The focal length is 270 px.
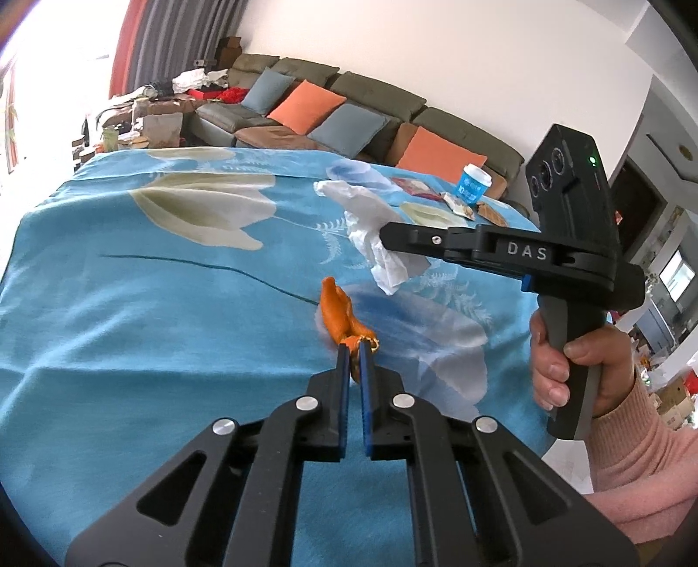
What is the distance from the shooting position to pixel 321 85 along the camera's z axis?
1629mm

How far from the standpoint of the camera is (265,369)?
0.131 meters

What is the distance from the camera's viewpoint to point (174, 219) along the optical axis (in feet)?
0.571

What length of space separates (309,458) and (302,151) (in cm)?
38.7

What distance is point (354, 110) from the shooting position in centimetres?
142.8

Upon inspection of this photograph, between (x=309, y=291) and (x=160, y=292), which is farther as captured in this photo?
(x=309, y=291)

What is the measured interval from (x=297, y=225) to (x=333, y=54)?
2.293m

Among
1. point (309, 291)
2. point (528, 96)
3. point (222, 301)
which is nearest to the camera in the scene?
point (222, 301)

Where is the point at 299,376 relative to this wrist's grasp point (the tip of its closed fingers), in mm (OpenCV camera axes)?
(-28, 17, 5)

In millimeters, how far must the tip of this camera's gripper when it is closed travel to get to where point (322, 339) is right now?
33

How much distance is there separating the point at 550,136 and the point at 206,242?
25.2cm

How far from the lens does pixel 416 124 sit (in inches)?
54.93

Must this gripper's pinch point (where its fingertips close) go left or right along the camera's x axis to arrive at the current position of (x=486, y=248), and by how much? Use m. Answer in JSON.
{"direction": "right", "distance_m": 0.067}

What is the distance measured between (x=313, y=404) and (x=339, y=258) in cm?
15.0

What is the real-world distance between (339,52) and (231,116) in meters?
1.042

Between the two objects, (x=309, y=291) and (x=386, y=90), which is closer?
(x=309, y=291)

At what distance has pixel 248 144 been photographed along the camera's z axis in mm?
1294

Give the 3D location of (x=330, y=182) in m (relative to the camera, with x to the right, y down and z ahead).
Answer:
(-0.014, -0.062, 0.162)

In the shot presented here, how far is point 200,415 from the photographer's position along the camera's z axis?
9.8 centimetres

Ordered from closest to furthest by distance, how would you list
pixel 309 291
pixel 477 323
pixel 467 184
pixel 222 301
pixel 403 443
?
pixel 403 443 → pixel 222 301 → pixel 309 291 → pixel 477 323 → pixel 467 184

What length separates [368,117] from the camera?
1401 mm

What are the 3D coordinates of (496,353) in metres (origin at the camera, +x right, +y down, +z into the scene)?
(0.126, 0.065, 0.203)

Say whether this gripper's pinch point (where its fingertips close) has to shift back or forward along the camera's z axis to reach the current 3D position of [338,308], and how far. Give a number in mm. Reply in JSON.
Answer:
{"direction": "forward", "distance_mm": 31}

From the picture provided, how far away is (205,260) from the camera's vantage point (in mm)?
163

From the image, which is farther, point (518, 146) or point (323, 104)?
point (323, 104)

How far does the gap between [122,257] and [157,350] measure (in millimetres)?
80

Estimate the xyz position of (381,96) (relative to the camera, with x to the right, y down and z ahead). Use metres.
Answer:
(0.194, -1.216, 1.471)
